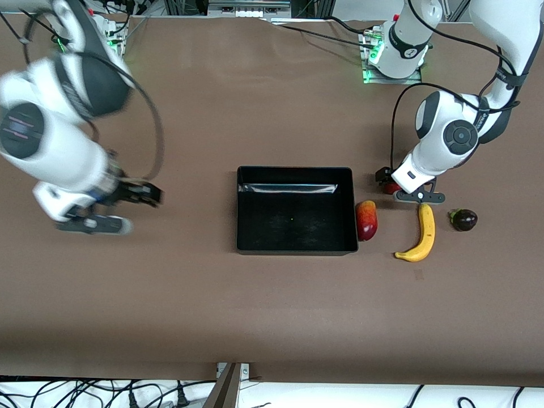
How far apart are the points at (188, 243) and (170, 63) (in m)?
0.640
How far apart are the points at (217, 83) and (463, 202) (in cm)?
85.5
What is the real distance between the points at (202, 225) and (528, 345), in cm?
94.2
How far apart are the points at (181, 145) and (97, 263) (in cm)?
43.8
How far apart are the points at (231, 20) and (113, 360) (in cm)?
116.6
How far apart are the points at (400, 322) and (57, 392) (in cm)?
92.1
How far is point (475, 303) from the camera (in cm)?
102.1
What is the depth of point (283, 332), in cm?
99.6
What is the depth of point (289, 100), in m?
1.227
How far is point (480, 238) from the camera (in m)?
1.078
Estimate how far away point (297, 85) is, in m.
1.249
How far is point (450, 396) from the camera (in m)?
0.953
